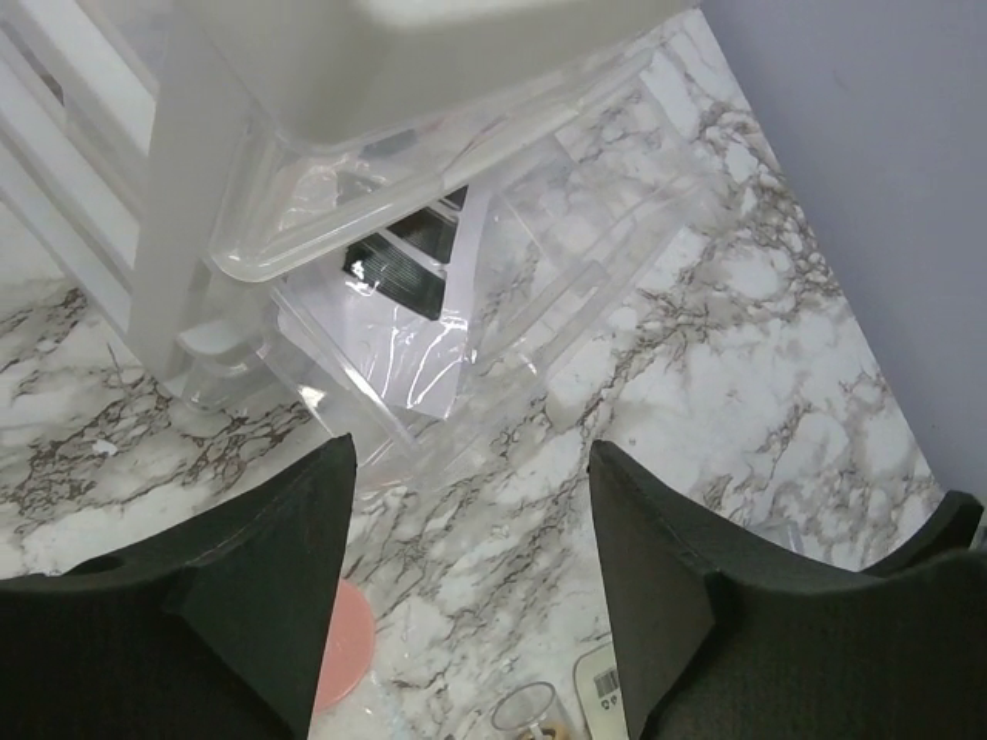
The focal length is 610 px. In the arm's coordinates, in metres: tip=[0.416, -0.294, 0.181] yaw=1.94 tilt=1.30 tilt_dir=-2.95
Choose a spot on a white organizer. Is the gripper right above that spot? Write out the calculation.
White organizer: pixel (272, 100)
Where the gripper would land: (298, 527)
Gap right in the picture ≈ -0.063 m
Gap up in the picture ≈ 0.042 m
Picture right, in the arm's axes = (cos(yaw), sin(yaw)) = (cos(1.94), sin(1.94)) = (-0.361, 0.933)
Picture up, in the arm's axes = (-sin(yaw), cos(yaw)) = (-0.933, -0.361)
Move = gap right × picture right + gap up × picture up = -0.063 × (-0.361, 0.933) + 0.042 × (-0.933, -0.361) = (-0.016, -0.074) m
Target = tip + move = (0.416, -0.294) + (-0.016, -0.074) = (0.400, -0.368) m
Distance to move = √((-0.016)² + (-0.074)²) = 0.076 m
Lined up (within 0.02 m)? 0.076 ≥ 0.02, so no
